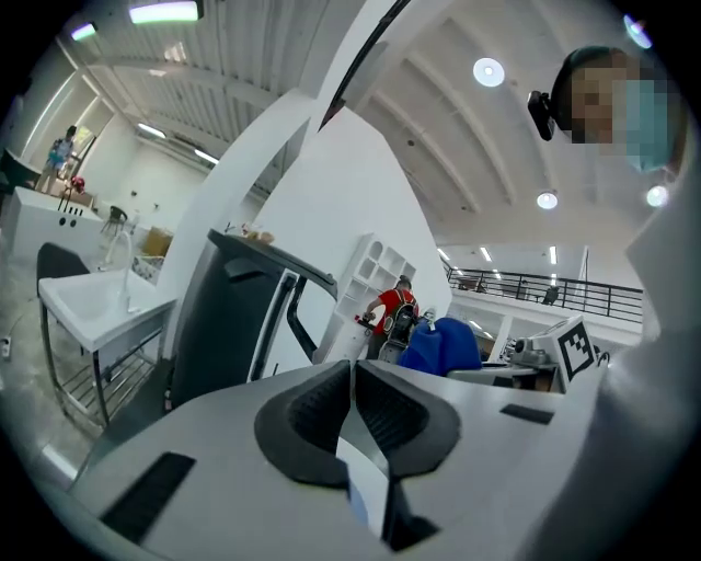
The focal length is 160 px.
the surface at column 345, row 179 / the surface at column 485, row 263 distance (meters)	6.00
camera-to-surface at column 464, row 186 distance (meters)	4.33
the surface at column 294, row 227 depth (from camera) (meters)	1.92
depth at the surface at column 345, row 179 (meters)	2.12
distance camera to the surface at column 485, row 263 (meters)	5.16
